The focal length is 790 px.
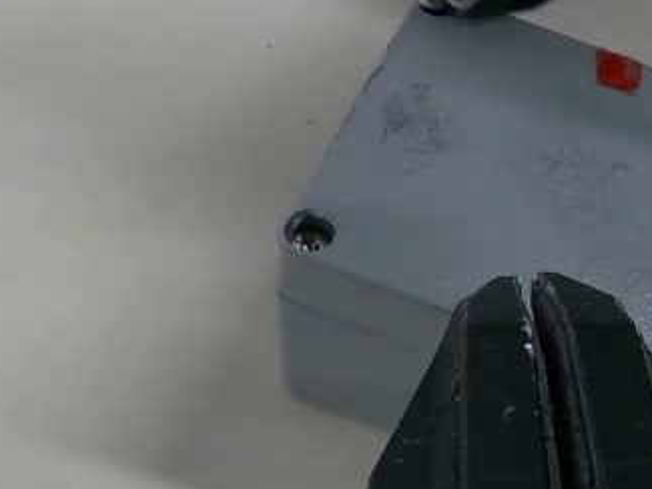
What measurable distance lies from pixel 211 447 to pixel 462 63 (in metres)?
0.087

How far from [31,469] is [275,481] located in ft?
0.144

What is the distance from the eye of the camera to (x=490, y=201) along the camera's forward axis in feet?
0.427

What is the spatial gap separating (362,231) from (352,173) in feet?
0.038

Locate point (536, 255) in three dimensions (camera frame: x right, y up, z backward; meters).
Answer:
(0.034, -0.002, -0.123)

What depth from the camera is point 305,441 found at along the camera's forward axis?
157 millimetres

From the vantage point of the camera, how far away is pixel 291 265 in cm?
12.4

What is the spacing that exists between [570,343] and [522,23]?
0.093 m

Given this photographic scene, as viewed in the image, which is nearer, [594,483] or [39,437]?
[594,483]

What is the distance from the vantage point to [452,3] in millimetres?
149

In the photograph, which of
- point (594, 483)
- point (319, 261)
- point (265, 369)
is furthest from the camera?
point (265, 369)

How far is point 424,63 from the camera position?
0.474ft

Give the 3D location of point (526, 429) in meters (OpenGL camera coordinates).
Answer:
(0.016, -0.015, -0.063)

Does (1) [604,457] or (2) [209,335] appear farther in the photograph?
(2) [209,335]

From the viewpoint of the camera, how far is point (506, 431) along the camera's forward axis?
0.063 metres

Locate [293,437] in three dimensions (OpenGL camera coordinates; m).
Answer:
(-0.006, -0.038, -0.158)

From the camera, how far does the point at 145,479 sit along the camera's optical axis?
0.503ft

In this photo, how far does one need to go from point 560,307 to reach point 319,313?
0.060 m

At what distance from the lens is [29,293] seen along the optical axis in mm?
175

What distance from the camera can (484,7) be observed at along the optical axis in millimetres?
148

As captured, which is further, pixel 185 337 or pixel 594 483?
pixel 185 337

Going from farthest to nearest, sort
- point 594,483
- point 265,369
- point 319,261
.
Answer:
point 265,369, point 319,261, point 594,483
